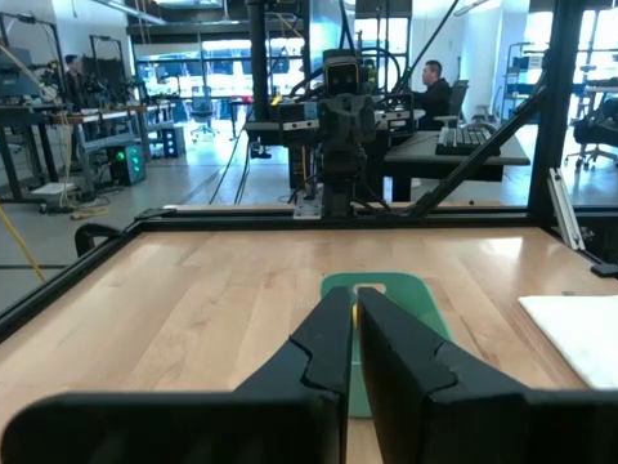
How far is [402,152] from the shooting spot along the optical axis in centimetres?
109.8

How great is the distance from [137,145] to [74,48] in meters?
1.192

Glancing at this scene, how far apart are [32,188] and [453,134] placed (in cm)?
432.5

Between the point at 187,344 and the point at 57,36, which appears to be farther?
the point at 57,36

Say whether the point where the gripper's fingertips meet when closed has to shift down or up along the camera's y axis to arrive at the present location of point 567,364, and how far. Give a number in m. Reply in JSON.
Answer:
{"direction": "down", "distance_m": 0.097}

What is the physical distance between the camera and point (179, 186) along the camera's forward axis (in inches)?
161.89

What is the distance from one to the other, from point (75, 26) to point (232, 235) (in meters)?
4.706

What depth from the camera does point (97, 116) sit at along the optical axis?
3.899 meters

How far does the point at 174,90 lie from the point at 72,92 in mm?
1119

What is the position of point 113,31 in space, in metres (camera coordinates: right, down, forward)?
(-2.100, -2.157, 4.520)

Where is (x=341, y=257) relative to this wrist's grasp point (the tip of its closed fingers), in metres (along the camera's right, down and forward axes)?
(0.037, 0.017, 0.511)

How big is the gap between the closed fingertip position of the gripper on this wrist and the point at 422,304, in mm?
304

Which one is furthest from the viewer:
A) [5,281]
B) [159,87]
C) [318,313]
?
[159,87]

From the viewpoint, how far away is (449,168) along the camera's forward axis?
1.024m

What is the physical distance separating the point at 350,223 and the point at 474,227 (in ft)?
0.706

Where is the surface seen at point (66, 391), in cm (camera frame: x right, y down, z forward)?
(-20.6, 13.5, 35.4)

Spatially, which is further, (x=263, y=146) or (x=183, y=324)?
(x=263, y=146)

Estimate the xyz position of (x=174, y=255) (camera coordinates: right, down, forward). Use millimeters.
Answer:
(-205, 36, 639)

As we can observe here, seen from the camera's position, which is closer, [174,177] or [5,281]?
[5,281]

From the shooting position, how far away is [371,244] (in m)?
0.662

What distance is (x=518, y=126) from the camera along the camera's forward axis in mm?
679

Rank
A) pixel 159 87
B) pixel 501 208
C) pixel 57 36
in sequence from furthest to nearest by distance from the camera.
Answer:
1. pixel 159 87
2. pixel 57 36
3. pixel 501 208

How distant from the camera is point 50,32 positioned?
4187 mm

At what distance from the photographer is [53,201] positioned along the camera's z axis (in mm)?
3866

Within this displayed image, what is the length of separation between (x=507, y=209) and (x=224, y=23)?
4415 millimetres

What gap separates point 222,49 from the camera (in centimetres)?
449.7

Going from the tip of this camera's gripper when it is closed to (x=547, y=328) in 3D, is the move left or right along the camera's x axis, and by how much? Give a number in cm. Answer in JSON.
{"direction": "right", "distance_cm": 22.6}
